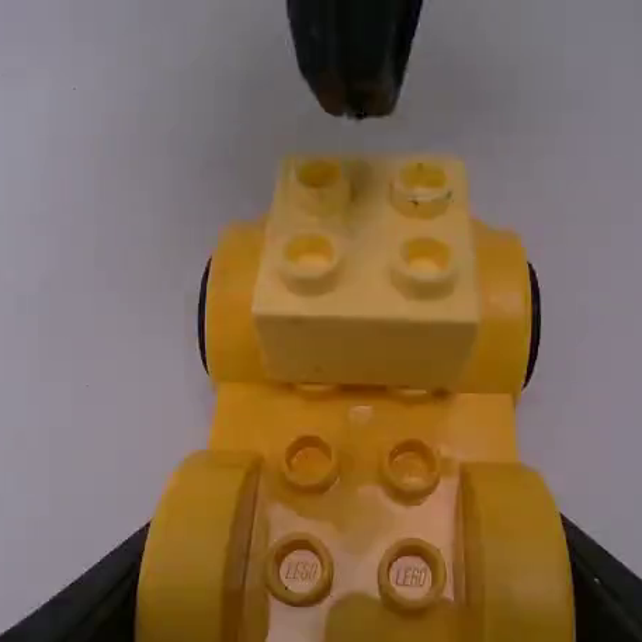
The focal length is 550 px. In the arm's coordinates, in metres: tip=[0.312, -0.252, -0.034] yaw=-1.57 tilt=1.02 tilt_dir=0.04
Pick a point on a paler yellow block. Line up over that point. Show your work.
Paler yellow block: at (364, 267)
Spot straight below the gripper: (356, 541)
Gap right in the picture ≈ 0.004 m
Gap up in the picture ≈ 0.033 m
Picture right, in the arm's axes = (cos(yaw), sin(yaw)) = (cos(-1.57), sin(-1.57)) = (0.001, -1.000)
Picture up, in the arm's axes = (-sin(yaw), cos(yaw)) = (1.000, 0.001)
Move = gap right × picture right + gap up × picture up = 0.004 × (0.001, -1.000) + 0.033 × (1.000, 0.001) = (0.033, -0.004) m
New position = tip + move = (0.312, -0.252) + (0.033, -0.004) = (0.345, -0.256) m
Distance to move = √(0.033² + (-0.004)²) = 0.033 m
Already lined up (within 0.02 m)? 0.033 ≥ 0.02, so no
